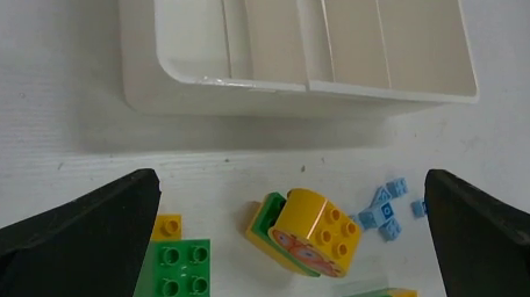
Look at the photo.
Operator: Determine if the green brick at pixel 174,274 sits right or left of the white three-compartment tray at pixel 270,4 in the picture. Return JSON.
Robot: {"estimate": "left"}
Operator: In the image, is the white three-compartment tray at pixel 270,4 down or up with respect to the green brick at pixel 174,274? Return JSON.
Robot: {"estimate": "up"}
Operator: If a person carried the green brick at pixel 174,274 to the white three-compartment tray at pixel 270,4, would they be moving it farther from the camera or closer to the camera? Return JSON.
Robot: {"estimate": "farther"}
